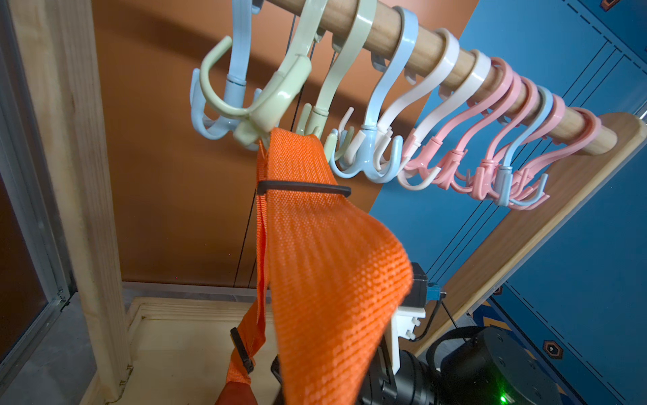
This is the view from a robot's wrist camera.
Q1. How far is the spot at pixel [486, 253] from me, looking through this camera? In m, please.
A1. Approximately 0.353 meters.

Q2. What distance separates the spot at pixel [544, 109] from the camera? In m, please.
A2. Approximately 0.213 meters.

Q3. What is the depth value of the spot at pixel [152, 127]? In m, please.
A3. Approximately 0.365 meters.

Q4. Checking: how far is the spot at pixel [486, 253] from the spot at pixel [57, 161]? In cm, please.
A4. Approximately 50.6 centimeters.

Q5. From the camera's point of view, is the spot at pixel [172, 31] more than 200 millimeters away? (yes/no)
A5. Yes.

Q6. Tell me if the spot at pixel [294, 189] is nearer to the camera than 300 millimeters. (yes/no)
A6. Yes.

